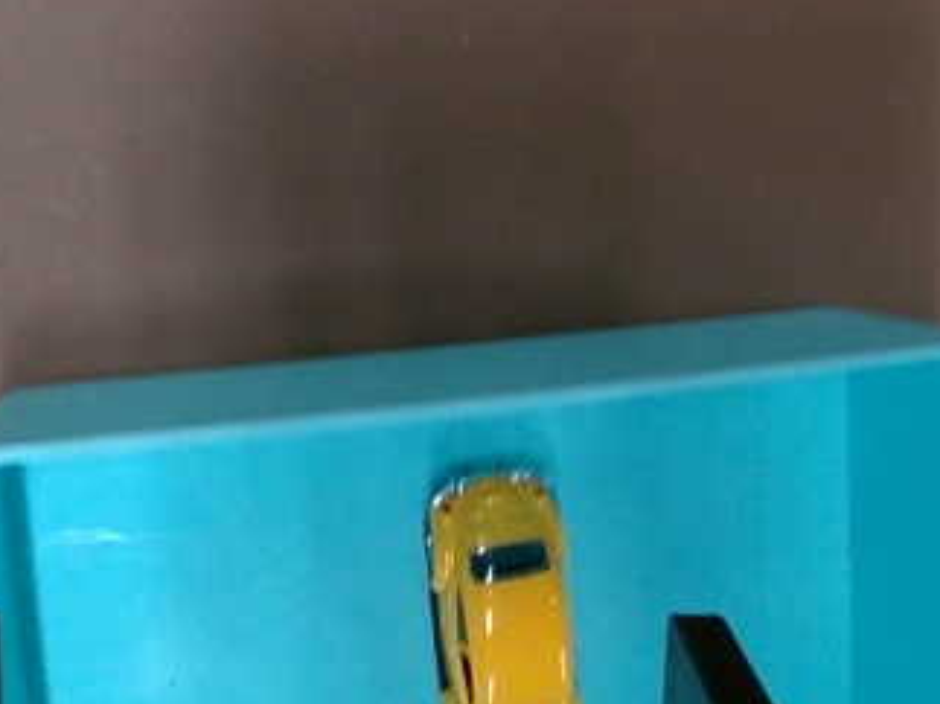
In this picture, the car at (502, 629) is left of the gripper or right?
Right

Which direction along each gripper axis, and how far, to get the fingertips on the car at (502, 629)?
Right: 4.0 cm, then down: 8.8 cm, then forward: 18.7 cm

